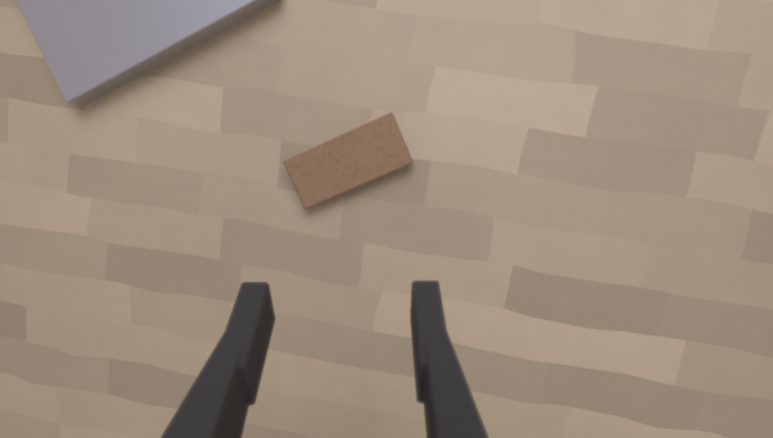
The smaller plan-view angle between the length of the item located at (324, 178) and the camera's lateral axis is 23°.
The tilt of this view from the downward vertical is 10°.
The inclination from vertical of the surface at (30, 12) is 90°.
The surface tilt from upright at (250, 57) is 90°.
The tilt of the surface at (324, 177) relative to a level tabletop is 0°.
